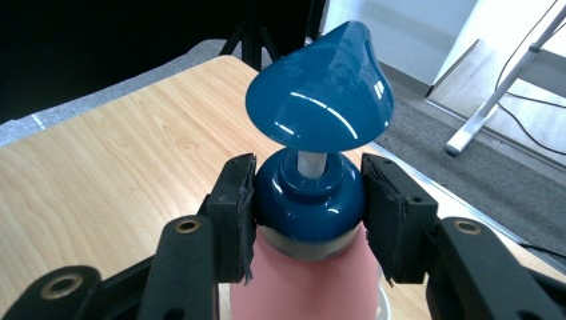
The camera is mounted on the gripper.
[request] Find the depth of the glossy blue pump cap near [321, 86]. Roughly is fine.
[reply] 6 cm
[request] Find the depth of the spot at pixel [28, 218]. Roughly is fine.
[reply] 33 cm
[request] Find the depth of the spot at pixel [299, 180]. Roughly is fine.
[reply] 8 cm
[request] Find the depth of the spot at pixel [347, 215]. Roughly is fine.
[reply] 8 cm
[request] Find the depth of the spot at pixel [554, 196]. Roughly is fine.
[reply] 119 cm
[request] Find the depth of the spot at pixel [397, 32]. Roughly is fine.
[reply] 150 cm
